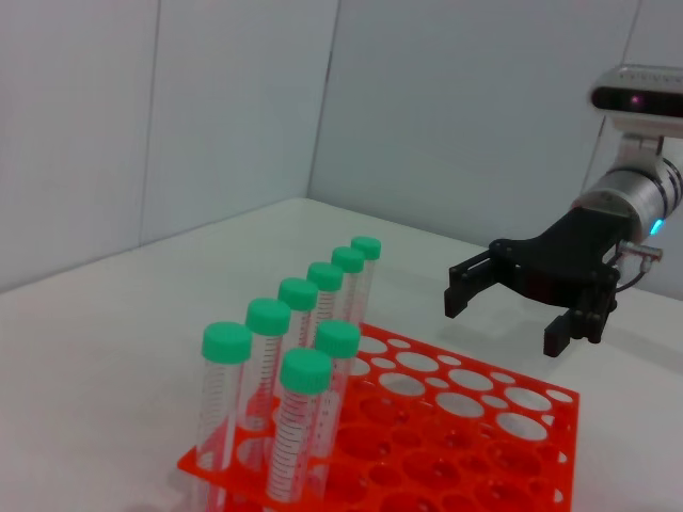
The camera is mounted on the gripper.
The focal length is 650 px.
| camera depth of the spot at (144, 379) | 448 mm |
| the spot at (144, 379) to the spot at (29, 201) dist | 187 mm |
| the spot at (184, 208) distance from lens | 721 mm |
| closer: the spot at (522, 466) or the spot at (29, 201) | the spot at (522, 466) |
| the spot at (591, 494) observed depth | 421 mm |
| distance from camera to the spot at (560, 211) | 878 mm |
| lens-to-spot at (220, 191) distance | 777 mm |
